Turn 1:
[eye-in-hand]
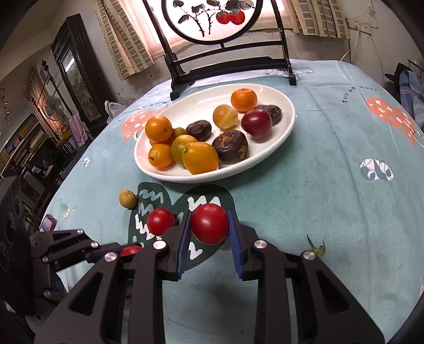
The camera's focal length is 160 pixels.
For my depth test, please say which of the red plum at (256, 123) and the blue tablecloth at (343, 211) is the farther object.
the red plum
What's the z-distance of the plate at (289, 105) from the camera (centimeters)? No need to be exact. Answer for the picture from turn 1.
20 cm
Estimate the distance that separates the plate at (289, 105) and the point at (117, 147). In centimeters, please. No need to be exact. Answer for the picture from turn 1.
37 cm
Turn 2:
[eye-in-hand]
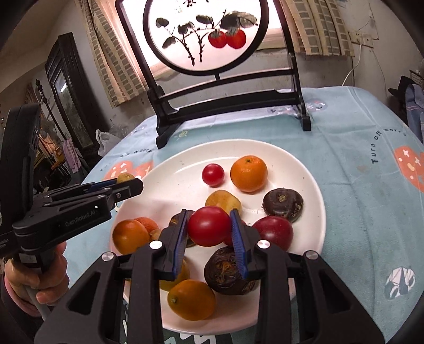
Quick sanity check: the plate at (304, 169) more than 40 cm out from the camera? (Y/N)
N
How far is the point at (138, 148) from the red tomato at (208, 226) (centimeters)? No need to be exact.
40 cm
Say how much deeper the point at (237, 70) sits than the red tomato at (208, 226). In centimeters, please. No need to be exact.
70 cm
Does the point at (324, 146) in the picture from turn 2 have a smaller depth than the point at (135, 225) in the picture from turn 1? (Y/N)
N
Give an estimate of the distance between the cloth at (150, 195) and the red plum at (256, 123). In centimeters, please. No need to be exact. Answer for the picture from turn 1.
16 cm
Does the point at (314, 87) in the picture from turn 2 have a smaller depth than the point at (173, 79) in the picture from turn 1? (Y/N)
N
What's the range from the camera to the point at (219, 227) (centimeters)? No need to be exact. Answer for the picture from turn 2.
10 cm
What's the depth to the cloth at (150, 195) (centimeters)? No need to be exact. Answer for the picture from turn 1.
21 cm
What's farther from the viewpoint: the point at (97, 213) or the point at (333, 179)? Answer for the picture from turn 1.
the point at (97, 213)
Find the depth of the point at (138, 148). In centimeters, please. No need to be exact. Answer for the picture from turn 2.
43 cm
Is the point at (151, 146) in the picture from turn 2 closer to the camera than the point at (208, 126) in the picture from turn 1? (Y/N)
N
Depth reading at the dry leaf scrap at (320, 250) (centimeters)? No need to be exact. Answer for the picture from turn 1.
10 cm
